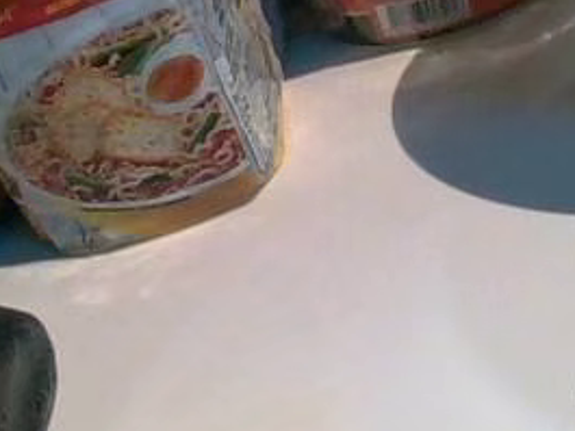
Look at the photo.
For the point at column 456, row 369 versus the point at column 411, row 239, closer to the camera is the point at column 456, row 369.
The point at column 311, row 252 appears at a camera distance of 10.3 inches.
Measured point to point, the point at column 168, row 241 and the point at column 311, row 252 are 2.2 inches apart.
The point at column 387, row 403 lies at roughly 8.0 inches from the camera.
